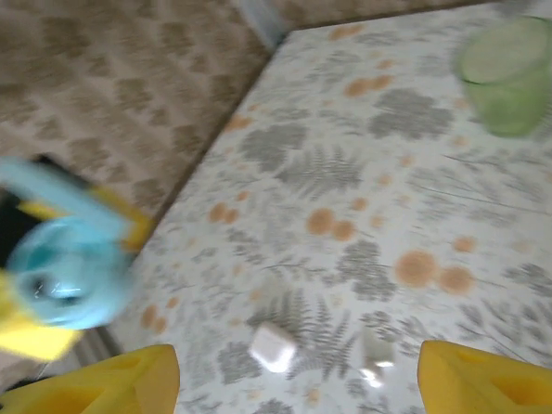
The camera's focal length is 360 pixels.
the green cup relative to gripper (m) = 0.212 to the right, 0.063 up and 0.318 forward
